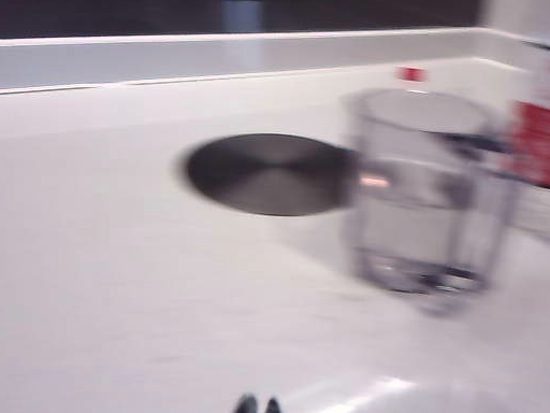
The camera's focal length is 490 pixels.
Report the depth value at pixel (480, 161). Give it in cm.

22.9

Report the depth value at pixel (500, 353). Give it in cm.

24.2

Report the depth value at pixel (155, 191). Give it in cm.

38.0

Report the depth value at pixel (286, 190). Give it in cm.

38.9

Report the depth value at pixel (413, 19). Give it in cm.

86.2

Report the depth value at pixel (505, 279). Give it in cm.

29.9

